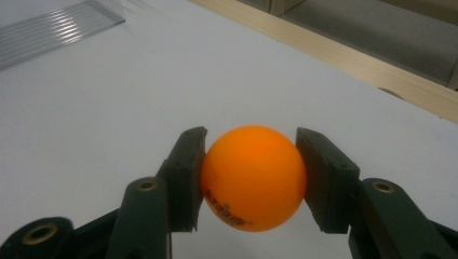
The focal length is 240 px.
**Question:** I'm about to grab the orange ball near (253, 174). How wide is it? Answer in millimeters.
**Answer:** 35mm

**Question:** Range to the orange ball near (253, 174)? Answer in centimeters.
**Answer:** The depth is 7.2cm.

